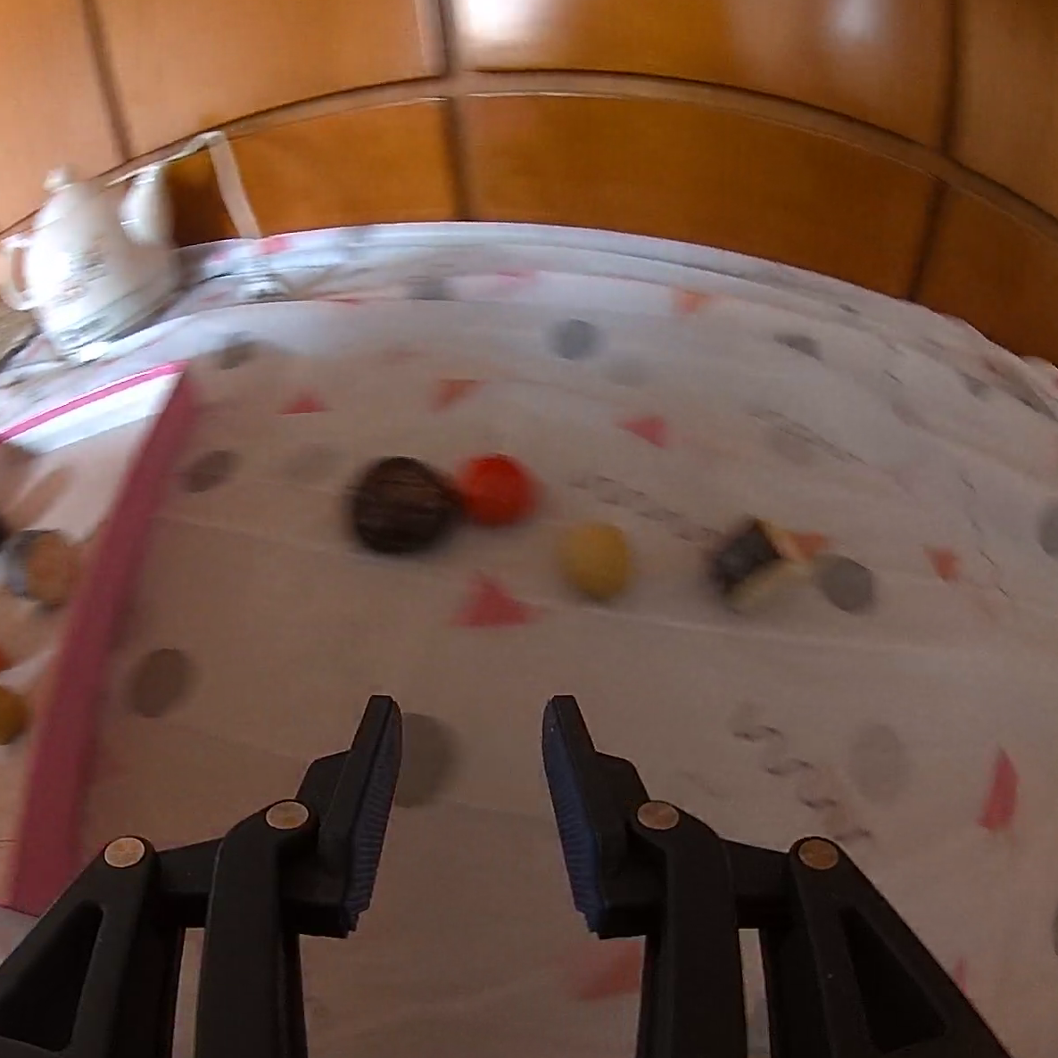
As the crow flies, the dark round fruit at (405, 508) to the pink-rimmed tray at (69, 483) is 23 cm.
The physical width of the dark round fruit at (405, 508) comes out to 4 cm.
